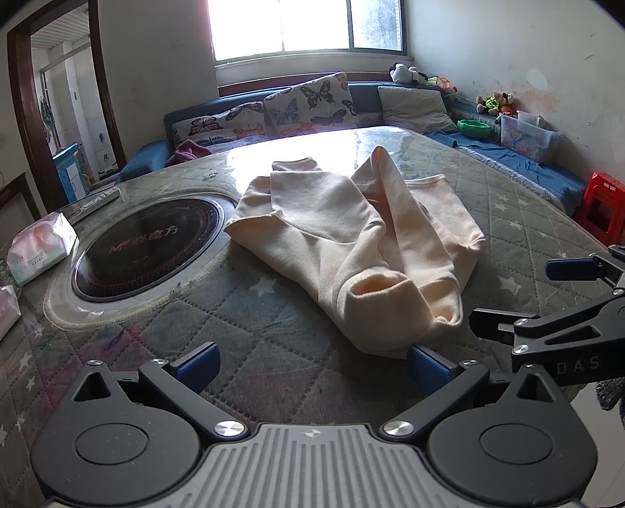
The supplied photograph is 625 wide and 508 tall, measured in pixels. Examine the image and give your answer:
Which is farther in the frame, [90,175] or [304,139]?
[90,175]

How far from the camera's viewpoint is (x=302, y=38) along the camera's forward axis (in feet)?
6.838

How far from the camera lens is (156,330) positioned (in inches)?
8.45

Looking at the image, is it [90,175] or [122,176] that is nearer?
[122,176]

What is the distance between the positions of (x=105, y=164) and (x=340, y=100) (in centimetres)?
348.7

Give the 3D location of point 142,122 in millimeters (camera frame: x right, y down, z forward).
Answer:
(-1186, -1061, 1548)

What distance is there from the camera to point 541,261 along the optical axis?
0.247 m

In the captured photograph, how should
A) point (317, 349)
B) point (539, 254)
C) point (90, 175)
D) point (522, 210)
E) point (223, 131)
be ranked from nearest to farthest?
point (317, 349) → point (539, 254) → point (522, 210) → point (223, 131) → point (90, 175)

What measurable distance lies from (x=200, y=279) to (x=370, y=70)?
3029 mm

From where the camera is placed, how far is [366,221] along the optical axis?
0.882ft

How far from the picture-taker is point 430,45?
200.8 cm

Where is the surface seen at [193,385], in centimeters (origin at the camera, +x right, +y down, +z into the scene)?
(-4.9, 4.5, 10.6)

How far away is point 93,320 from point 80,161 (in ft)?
13.028

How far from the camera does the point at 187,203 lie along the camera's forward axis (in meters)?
0.415

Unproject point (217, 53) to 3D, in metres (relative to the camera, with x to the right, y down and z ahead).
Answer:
(-0.870, -2.026, 1.956)

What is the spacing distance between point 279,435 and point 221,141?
1.840 m

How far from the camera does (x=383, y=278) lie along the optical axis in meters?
0.164

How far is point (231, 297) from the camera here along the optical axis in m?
0.241

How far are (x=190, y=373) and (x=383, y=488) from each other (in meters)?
0.087

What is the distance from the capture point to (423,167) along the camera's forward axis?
1.471ft

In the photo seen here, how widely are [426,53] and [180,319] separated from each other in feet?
10.540

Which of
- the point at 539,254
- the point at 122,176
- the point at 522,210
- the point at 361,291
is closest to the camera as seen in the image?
the point at 361,291

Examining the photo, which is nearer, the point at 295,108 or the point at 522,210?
the point at 522,210
